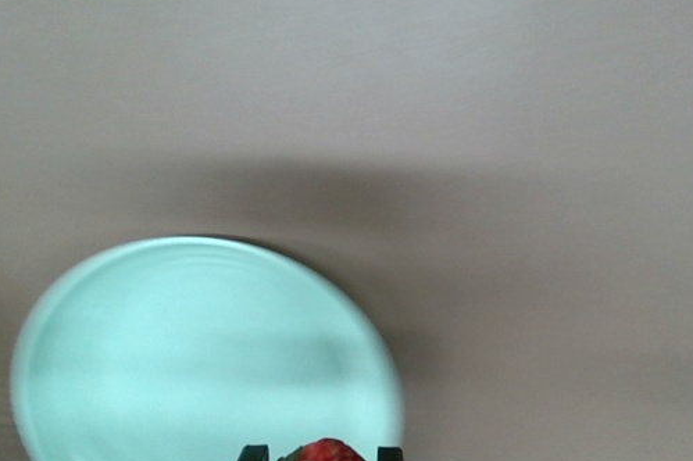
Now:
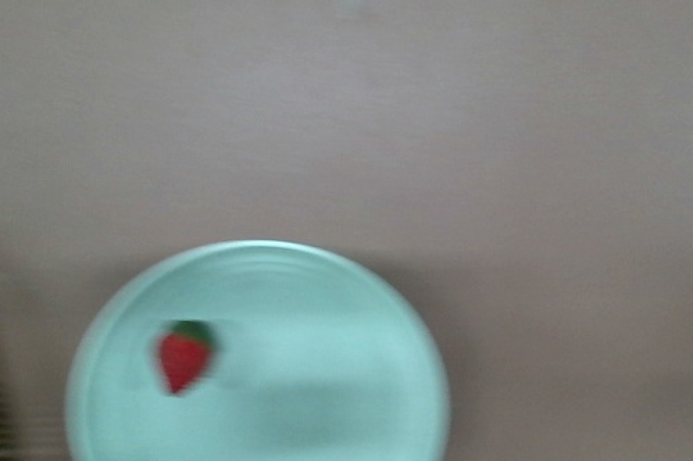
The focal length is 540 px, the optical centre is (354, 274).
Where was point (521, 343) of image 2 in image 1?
[491, 357]
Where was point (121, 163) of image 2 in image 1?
[62, 138]
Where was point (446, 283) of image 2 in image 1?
[412, 288]
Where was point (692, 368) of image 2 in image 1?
[682, 398]
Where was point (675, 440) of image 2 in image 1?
out of view
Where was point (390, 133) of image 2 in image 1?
[358, 120]
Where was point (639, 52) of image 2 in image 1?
[667, 34]
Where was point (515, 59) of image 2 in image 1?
[512, 37]
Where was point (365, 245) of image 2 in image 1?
[325, 241]
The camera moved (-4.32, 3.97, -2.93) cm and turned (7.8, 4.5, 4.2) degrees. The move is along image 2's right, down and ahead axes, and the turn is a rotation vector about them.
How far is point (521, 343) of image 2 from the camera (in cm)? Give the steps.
In image 1: (491, 357)
Lens distortion: small
With the camera's turn undone = (491, 357) rotated by (-7.8, -4.5, -4.2) degrees = (458, 423)
Shift in y = 423 - 343 = 80 px
Pixels from centre = 423 - 274 = 149 px
Depth = (focal length * move down - pixels from centre * move ahead) / shift = (540 * 3.97 - 149 * (-2.93)) / 80 = (2143.8 - (-436.57)) / 80 = 2580.37 / 80 = 32.3 cm
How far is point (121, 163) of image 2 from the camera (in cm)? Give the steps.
In image 1: (62, 138)
Lens distortion: small
With the camera's turn undone = (62, 138) rotated by (-7.8, -4.5, -4.2) degrees = (5, 233)
Shift in x = 5 - 121 = -116 px
Pixels from centre = 5 - 354 = -349 px
Depth = (focal length * move right - pixels from centre * move ahead) / shift = (540 * (-4.32) - (-349) * (-2.93)) / (-116) = (-2332.8 - 1022.57) / (-116) = -3355.37 / (-116) = 28.9 cm
